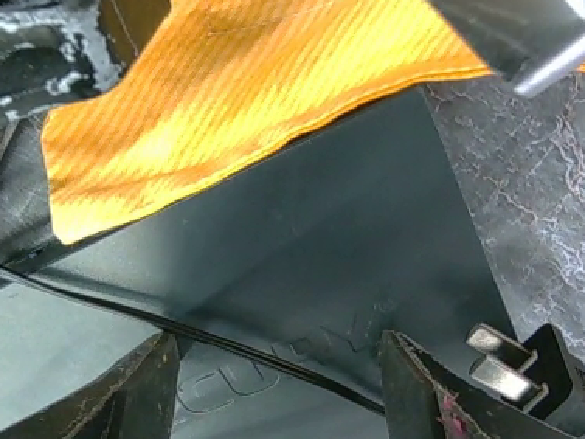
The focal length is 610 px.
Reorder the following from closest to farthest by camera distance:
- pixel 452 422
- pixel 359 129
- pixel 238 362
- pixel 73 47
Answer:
pixel 73 47 → pixel 452 422 → pixel 359 129 → pixel 238 362

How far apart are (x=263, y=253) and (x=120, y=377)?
0.046 m

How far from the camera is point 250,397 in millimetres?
156

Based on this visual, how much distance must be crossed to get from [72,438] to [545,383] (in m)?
0.100

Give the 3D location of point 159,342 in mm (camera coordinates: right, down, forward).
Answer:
(-30, 28, 135)

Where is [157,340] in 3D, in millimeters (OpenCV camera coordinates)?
(-31, 28, 137)

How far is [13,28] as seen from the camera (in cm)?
6.1

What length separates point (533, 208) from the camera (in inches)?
6.50

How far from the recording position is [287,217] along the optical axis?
0.139 meters

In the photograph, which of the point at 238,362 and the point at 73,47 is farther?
the point at 238,362

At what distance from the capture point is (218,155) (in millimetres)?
143

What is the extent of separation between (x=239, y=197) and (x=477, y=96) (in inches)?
2.59

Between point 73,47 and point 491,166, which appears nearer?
point 73,47

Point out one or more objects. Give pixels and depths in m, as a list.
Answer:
- black power brick (568, 387): 0.126 m

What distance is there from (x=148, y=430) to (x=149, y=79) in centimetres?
8.0

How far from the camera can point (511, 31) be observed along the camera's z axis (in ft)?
0.183

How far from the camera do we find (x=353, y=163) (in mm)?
135

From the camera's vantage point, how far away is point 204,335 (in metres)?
0.149
